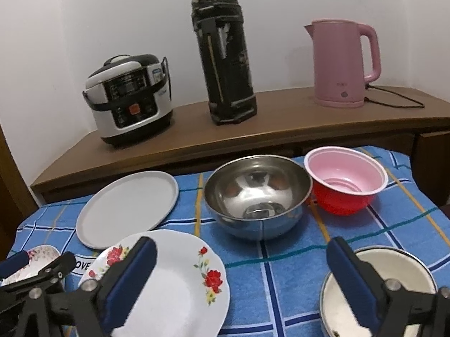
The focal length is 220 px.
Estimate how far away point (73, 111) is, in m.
0.635
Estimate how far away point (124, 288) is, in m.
0.070
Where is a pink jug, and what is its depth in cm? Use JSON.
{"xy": [341, 79], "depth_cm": 45.9}
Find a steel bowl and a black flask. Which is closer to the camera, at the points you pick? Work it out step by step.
Steel bowl: at (256, 196), depth ≈ 29.3 cm
Black flask: at (217, 16), depth ≈ 35.0 cm
Depths: 29.3 < 35.0
Closer to the camera: steel bowl
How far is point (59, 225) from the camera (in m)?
0.317
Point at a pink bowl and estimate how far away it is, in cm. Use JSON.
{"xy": [347, 178], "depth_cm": 30.4}
